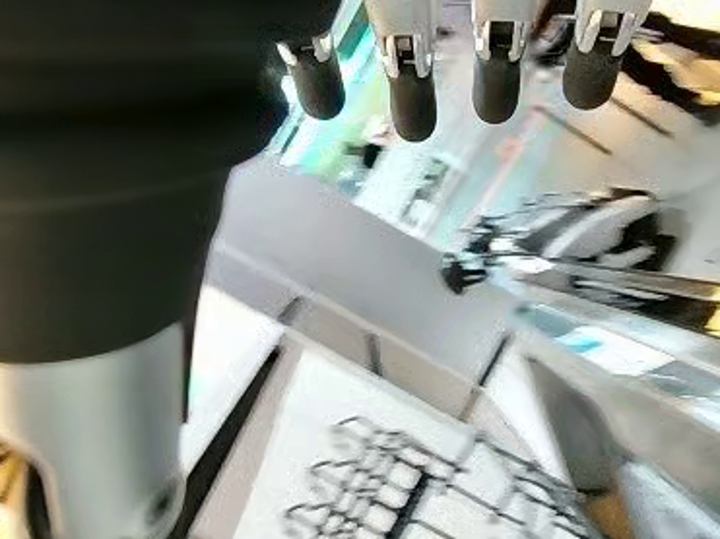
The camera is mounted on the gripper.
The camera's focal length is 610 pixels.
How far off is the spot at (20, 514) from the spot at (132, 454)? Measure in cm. 1.7 cm
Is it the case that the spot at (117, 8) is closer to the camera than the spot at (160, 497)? yes
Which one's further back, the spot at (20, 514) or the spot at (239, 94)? the spot at (20, 514)
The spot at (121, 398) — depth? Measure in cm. 9.5 cm
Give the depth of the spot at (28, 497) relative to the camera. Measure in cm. 9.8 cm
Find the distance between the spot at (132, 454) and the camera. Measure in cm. 10.2 cm
